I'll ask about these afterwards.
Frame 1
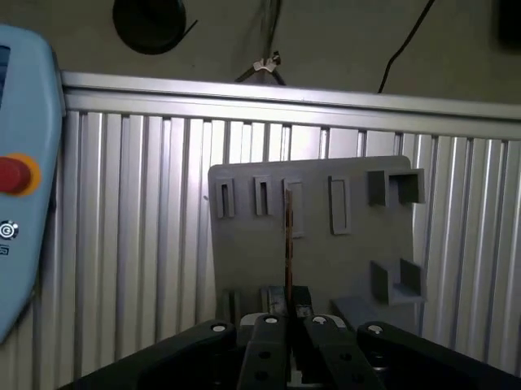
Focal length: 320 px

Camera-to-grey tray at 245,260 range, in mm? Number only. 320
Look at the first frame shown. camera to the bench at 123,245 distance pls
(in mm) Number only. 318
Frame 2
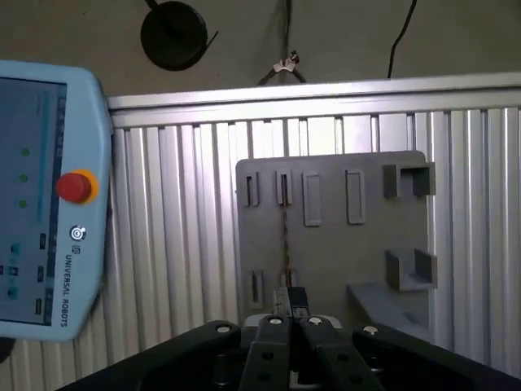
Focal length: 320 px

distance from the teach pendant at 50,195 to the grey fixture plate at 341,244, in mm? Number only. 319
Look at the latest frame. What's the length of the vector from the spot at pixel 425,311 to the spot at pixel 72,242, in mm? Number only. 392
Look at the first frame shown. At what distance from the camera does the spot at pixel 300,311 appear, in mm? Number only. 130
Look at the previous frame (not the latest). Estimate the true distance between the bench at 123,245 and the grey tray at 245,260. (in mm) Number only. 122
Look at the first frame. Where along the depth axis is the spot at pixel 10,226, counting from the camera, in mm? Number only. 276
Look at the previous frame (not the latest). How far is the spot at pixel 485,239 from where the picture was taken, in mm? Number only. 347
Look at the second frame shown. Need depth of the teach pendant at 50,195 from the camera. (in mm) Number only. 340
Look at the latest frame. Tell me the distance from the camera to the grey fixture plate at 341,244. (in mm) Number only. 354
